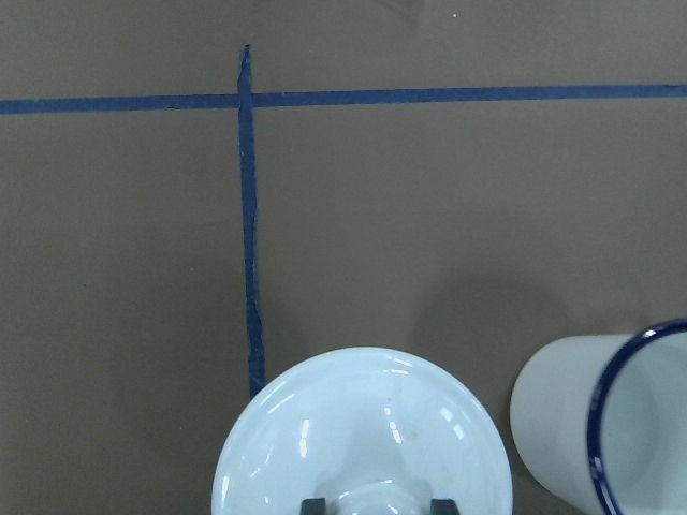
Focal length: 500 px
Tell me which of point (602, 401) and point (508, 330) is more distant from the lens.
Point (508, 330)
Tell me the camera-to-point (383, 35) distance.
13.2 in
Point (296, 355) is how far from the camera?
11.7 in
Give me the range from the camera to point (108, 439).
11.1 in
